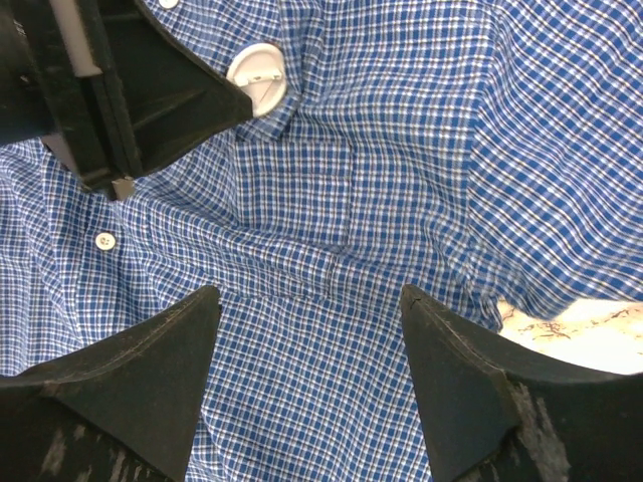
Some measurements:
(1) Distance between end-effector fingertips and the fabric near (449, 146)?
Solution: Close to 10.3 cm.
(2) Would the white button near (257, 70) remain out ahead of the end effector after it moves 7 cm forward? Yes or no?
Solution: yes
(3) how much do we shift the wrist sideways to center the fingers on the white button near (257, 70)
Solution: Around 3.1 cm left.
